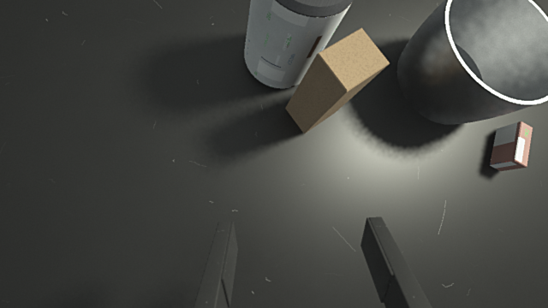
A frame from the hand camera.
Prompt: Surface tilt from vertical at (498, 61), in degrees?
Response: 9 deg.

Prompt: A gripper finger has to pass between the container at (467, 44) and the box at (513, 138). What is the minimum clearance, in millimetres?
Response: 29 millimetres.

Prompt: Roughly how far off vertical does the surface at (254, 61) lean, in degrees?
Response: 0 deg.

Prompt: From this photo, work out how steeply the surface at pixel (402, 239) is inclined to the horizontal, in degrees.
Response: 0 deg.

